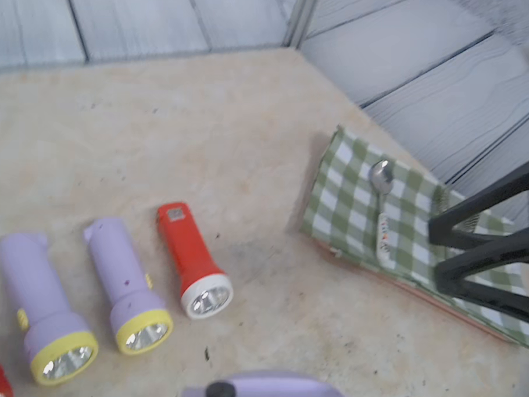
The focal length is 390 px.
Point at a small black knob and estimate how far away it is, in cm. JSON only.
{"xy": [221, 393], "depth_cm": 8.1}
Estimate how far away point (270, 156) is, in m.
0.543
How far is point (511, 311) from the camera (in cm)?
19.8
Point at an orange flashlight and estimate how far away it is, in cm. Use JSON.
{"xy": [205, 284], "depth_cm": 34.0}
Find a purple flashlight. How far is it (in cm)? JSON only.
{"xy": [62, 347], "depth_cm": 27.3}
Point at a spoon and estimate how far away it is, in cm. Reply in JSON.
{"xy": [383, 170], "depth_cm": 56.0}
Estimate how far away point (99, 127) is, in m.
0.470
